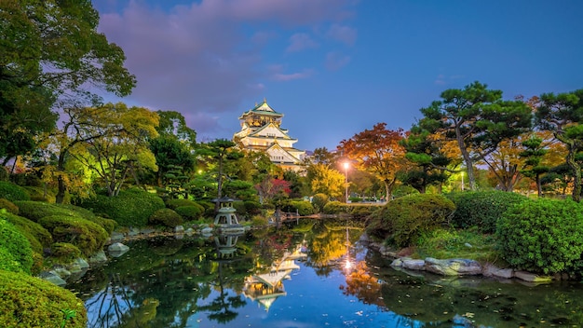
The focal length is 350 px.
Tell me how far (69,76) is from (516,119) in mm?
15869

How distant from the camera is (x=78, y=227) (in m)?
9.70

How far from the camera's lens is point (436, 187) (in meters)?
27.8

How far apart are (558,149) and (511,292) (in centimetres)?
1484

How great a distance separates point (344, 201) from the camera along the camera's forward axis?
3541cm

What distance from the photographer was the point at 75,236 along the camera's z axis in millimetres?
9750

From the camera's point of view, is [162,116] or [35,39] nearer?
[35,39]

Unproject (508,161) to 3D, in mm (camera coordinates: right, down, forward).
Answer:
(11382, -122, 18453)

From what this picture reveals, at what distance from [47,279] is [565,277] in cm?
1103

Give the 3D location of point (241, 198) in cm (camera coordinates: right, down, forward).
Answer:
(-327, 223, 2312)

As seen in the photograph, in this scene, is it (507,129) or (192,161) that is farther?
(192,161)

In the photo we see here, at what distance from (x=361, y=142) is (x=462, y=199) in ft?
42.6

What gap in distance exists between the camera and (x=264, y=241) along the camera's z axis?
49.2 ft

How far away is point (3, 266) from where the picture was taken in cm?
468

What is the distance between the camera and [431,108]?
50.2 ft

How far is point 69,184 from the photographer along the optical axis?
13203 millimetres

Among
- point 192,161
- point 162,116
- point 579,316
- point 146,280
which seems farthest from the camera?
point 162,116

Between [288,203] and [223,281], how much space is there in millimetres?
22525

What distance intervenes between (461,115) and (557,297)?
9473mm

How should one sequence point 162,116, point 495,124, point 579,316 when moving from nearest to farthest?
point 579,316 < point 495,124 < point 162,116

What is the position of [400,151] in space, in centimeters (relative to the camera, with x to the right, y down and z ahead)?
(726, -83, 2339)

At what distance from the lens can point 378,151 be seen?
2405 cm

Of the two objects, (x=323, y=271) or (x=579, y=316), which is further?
(x=323, y=271)
